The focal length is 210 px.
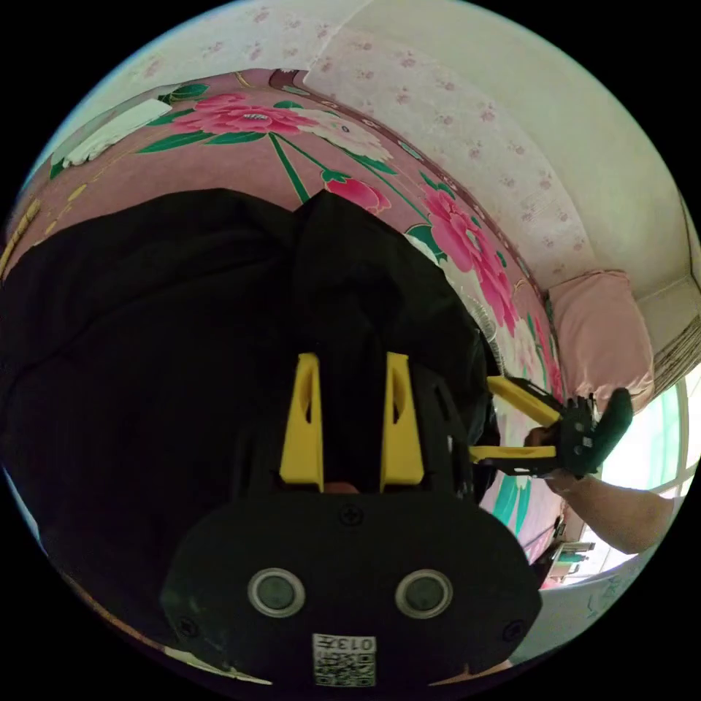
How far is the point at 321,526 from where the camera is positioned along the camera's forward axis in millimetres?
43

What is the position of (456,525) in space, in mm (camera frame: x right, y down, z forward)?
(28, 47, 42)

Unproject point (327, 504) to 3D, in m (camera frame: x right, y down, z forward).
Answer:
(-0.008, 0.041, 0.049)

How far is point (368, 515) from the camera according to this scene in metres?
0.046

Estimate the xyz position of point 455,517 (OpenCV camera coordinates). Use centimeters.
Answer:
(2.9, 4.6, 4.4)

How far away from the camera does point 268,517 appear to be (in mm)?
44

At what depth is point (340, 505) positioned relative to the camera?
49 millimetres

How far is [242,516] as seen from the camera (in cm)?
4.3

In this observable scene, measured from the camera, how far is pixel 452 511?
0.046m

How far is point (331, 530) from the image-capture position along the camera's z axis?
4.3 centimetres

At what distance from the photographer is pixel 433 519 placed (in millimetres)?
44

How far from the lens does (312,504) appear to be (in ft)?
0.159
